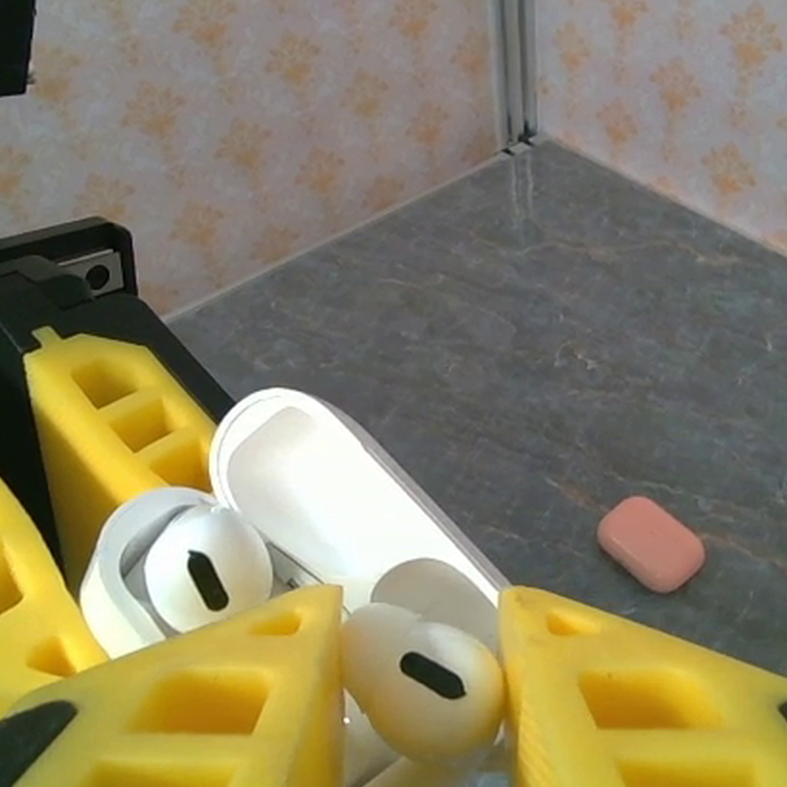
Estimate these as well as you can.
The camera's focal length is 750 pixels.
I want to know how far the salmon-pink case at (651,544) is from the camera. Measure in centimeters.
44.5 cm or so.

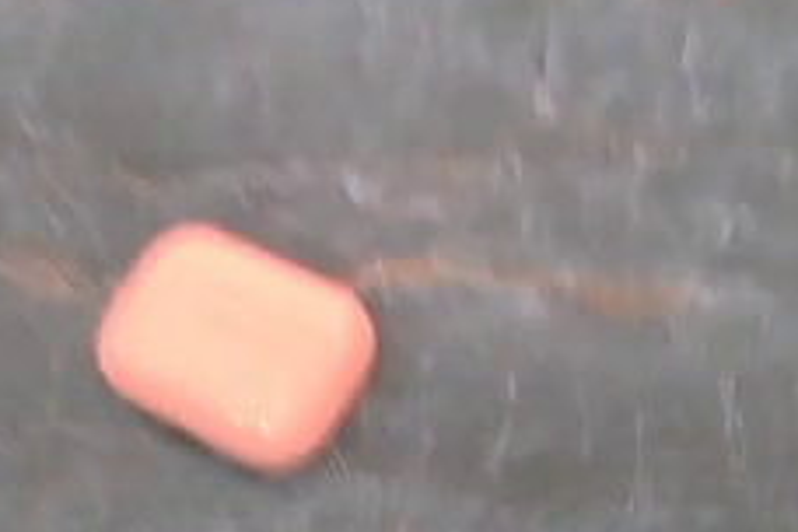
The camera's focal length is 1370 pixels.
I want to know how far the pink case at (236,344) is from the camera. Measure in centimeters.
29.9 cm or so.

